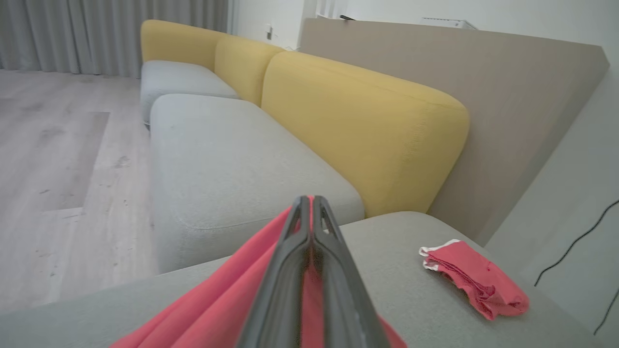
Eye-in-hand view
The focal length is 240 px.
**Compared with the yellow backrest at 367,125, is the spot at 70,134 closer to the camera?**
No

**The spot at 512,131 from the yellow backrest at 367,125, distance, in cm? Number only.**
44.6

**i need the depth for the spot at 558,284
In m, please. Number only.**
0.818

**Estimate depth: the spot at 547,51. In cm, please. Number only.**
62.2

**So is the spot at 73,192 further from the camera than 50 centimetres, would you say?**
Yes

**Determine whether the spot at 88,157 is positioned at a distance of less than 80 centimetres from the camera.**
No

